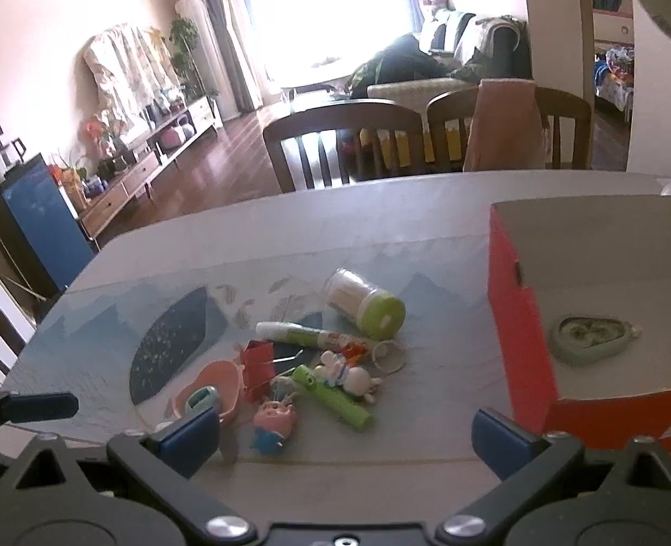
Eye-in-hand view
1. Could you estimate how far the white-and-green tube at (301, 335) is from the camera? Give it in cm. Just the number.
37.7
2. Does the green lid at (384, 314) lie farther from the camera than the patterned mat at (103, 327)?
No
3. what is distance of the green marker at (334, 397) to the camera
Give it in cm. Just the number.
31.0
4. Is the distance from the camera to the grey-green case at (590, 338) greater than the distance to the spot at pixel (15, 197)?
No
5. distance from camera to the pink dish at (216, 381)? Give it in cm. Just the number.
35.5
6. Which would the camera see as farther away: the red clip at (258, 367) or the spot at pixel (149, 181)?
spot at pixel (149, 181)
